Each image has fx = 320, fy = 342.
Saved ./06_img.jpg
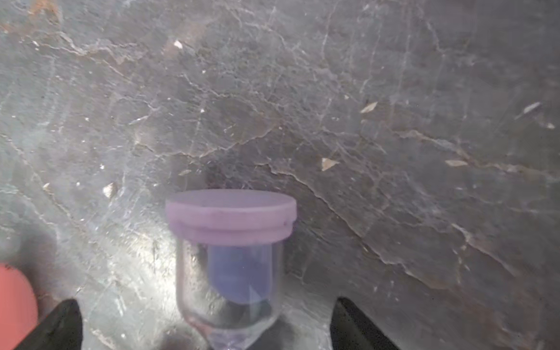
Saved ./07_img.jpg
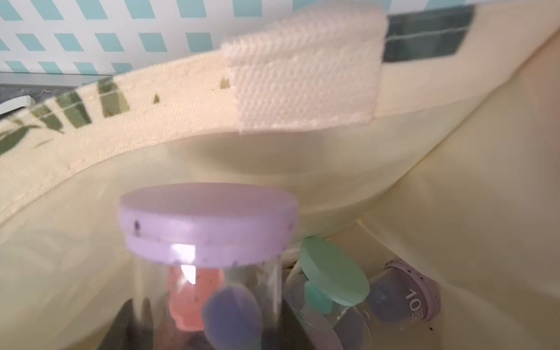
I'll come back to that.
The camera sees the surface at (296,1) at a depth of 31.6cm.
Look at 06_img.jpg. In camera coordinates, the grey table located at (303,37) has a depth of 12.6cm.
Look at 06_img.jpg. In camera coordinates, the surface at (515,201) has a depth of 12.8cm.
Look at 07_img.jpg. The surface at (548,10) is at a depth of 8.2cm.
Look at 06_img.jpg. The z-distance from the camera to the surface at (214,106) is 12.9cm.
